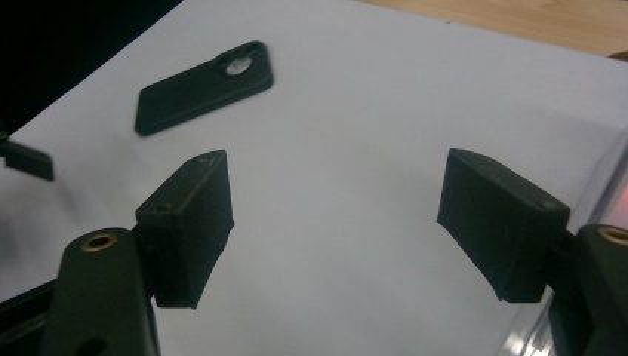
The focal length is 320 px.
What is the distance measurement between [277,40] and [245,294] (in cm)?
28.7

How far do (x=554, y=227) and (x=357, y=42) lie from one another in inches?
12.13

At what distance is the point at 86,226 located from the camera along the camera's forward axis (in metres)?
0.31

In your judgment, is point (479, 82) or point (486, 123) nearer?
point (486, 123)

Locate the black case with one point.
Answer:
(202,83)

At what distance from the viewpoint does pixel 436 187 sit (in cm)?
22.9

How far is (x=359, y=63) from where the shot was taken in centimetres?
32.0

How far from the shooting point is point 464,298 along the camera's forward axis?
187 millimetres

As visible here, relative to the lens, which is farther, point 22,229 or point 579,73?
point 22,229

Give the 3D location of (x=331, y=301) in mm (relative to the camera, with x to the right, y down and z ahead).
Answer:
(11, 80, 208)

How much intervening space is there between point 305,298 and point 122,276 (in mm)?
170

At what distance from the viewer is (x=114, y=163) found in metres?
0.35

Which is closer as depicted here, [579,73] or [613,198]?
[613,198]

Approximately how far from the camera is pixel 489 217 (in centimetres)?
8.3

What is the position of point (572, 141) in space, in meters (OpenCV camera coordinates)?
(0.177, -0.025, 0.218)

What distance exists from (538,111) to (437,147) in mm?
77

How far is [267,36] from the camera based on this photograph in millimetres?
390

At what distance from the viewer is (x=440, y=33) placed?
309mm
